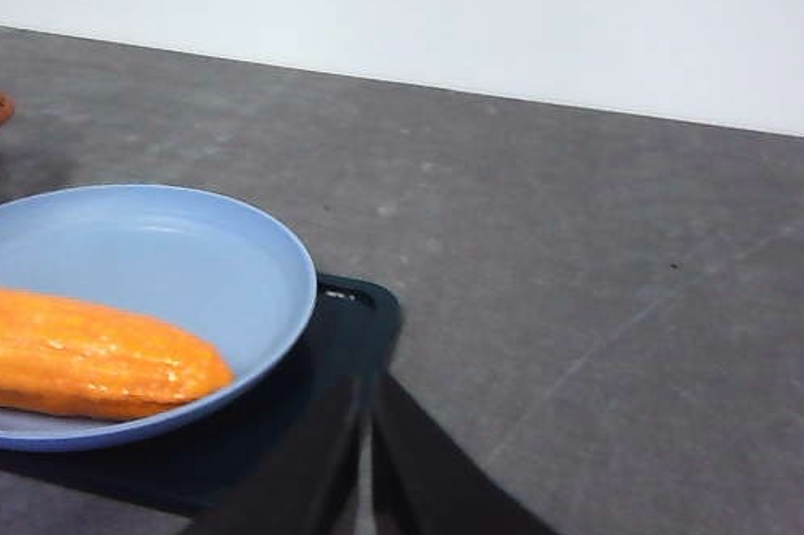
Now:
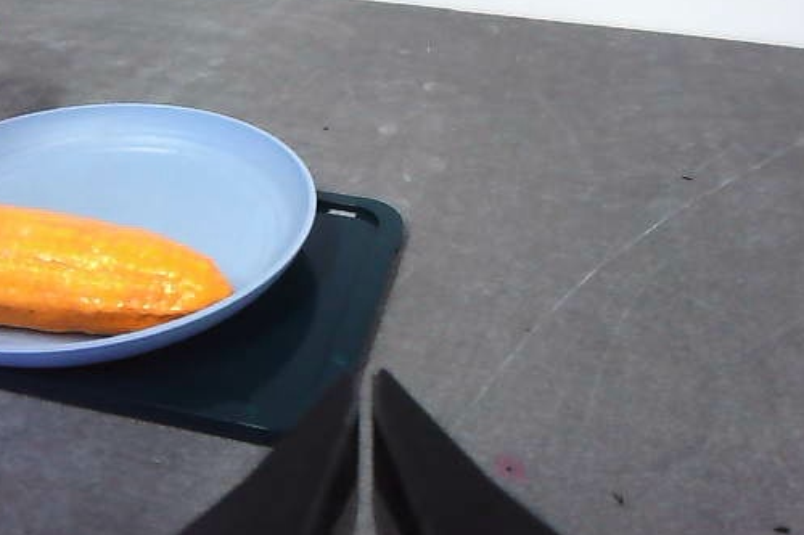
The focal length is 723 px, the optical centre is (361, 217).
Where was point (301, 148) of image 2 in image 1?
[302, 228]
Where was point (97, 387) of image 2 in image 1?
[98, 472]
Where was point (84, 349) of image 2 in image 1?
[88, 436]
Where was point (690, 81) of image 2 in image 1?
[679, 166]
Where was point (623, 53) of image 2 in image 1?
[614, 137]
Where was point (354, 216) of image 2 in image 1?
[352, 298]
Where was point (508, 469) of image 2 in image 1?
out of view
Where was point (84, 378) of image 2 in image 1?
[86, 462]
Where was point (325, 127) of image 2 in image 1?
[326, 207]
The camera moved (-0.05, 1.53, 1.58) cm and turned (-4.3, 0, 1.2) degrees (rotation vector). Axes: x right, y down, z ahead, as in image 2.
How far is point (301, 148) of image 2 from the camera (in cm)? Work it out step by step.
Same point in image 1: (302, 228)
Lens distortion: small
With the camera's turn undone = (302, 228) rotated by (4.3, 0, -1.2) degrees = (302, 175)
Shift in y = 175 − 148 = 27 px
Pixels from centre = 175 − 217 = -42 px
Depth = (focal length × move down − pixels from centre × move ahead) / shift = (723 × 1.53 − (-42) × 1.58) / 27 = (1106.19 − (-66.36)) / 27 = 1172.55 / 27 = 43.4 cm
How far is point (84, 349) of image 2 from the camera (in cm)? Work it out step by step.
Same point in image 1: (88, 436)
Lens distortion: small
With the camera's turn undone = (88, 436) rotated by (4.3, 0, -1.2) degrees = (97, 383)
Shift in y = 383 − 349 = 34 px
Pixels from centre = 383 − 217 = 166 px
Depth = (focal length × move down − pixels from centre × move ahead) / shift = (723 × 1.53 − 166 × 1.58) / 34 = (1106.19 − 262.28) / 34 = 843.91 / 34 = 24.8 cm
